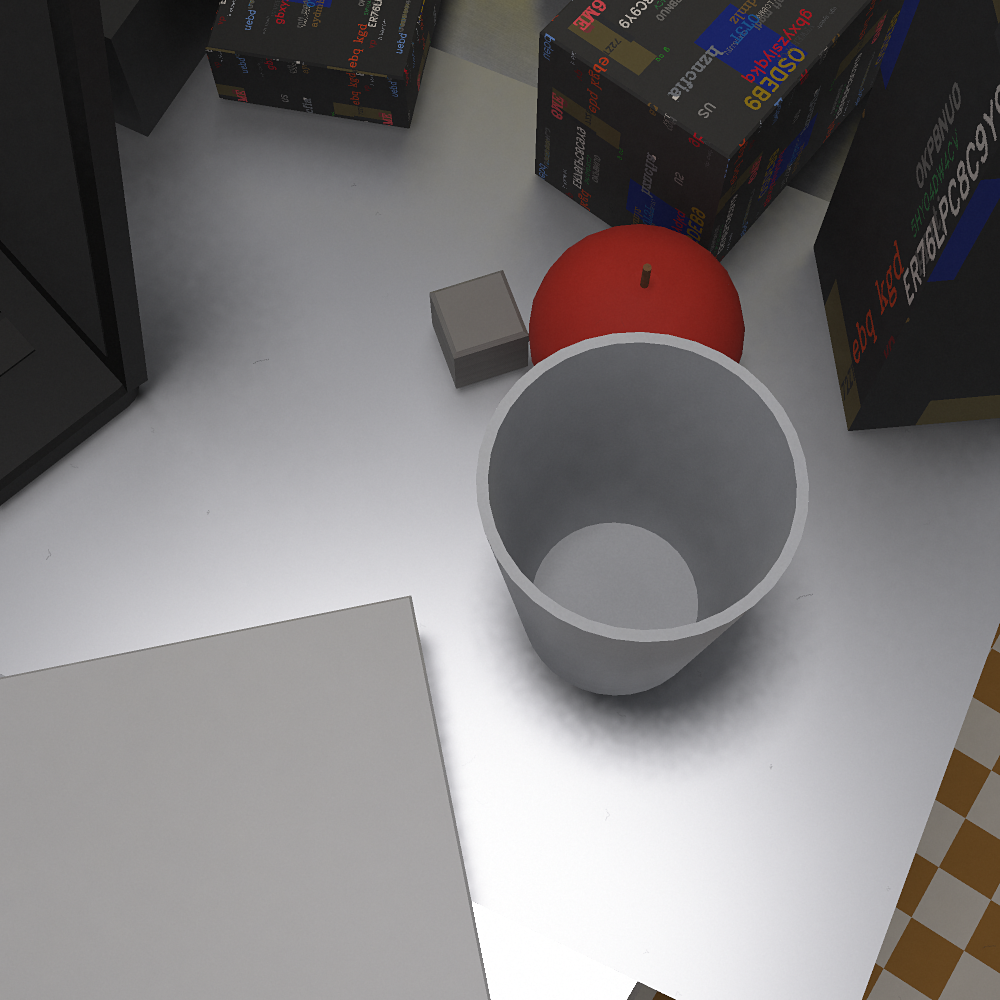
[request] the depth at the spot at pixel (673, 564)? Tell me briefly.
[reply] Roughly 18.9 inches.
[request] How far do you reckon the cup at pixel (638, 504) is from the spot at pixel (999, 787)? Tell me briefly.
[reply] They're about 32.6 inches apart.
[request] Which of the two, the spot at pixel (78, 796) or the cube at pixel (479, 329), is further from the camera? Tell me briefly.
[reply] the cube at pixel (479, 329)
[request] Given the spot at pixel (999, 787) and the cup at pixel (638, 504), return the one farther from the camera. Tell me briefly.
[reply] I'd go with the spot at pixel (999, 787).
